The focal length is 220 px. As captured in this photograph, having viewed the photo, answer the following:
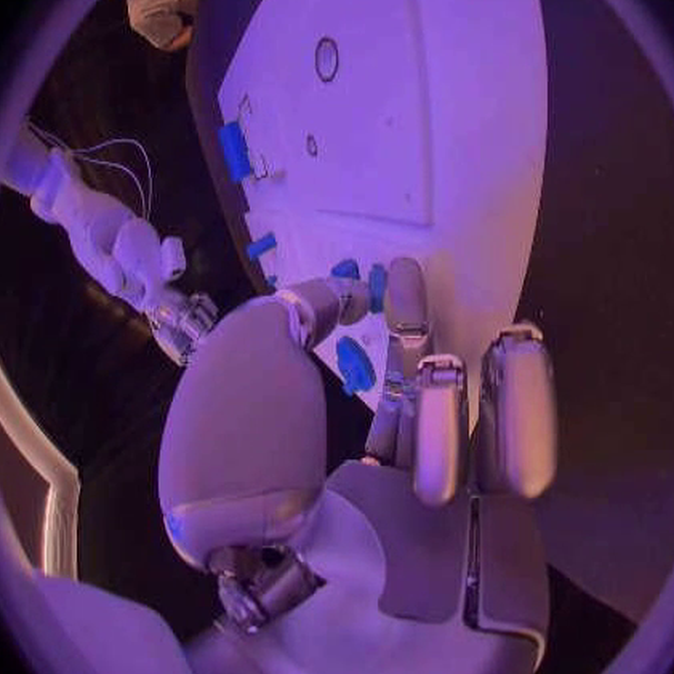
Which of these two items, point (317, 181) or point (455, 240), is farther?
point (317, 181)

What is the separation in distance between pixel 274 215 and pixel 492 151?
0.24 metres

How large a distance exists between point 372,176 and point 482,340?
9.8cm

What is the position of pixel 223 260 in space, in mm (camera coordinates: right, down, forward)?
(-383, -204, 655)

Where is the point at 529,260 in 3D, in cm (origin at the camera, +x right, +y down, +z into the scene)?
(8.1, -2.7, 6.7)

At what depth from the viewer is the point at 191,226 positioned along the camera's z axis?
0.55 metres

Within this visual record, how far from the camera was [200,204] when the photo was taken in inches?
21.28

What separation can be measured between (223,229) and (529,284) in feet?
2.48

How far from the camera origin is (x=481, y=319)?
0.10 metres

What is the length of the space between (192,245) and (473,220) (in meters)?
0.73

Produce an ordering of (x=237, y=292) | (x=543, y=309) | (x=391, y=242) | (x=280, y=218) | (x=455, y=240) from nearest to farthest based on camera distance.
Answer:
(x=543, y=309) → (x=455, y=240) → (x=391, y=242) → (x=280, y=218) → (x=237, y=292)

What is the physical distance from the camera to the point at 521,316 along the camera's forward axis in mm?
79

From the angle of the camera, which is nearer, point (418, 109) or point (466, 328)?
point (418, 109)

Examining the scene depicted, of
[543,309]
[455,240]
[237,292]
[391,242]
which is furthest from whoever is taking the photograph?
[237,292]

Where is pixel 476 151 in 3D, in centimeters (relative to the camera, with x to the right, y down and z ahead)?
(5.6, -6.2, 6.5)

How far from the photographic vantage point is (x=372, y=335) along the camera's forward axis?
199 millimetres

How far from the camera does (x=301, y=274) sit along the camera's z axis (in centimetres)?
25.9

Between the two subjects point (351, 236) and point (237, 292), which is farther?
point (237, 292)

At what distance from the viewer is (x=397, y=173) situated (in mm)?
96

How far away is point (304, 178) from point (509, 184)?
0.15 m

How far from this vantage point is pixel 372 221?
13.2 centimetres

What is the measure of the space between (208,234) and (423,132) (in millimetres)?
705

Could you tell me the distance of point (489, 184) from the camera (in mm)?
68
